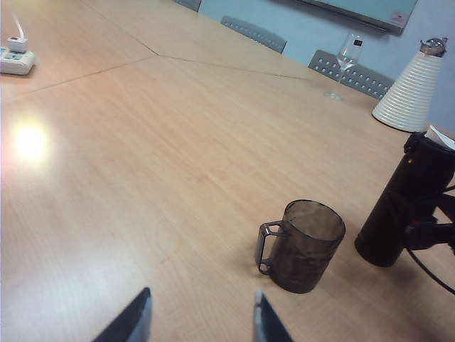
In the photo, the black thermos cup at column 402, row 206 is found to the right of the gripper.
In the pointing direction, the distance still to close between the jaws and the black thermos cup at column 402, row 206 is 9 in.
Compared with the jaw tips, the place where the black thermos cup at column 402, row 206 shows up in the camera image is higher.
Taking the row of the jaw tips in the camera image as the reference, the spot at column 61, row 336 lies below it.
